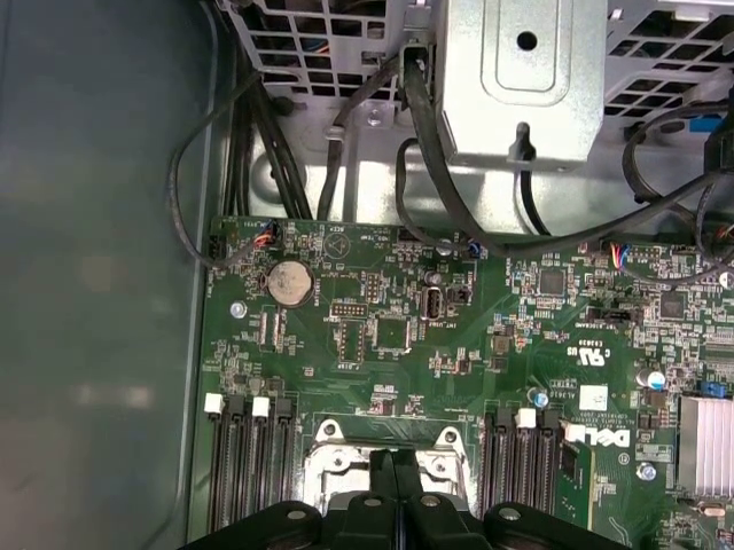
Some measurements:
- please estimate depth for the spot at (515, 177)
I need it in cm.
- It's roughly 23.0 cm from the lens.
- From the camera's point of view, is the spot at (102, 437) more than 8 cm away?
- yes
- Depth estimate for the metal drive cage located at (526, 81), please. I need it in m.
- Roughly 0.134 m from the viewpoint.
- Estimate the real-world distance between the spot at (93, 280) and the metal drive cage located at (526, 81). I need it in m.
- It comes to 0.140 m.
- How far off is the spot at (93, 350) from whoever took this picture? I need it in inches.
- Somewhere near 5.2 in.
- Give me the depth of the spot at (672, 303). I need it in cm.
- I'd say 21.4 cm.
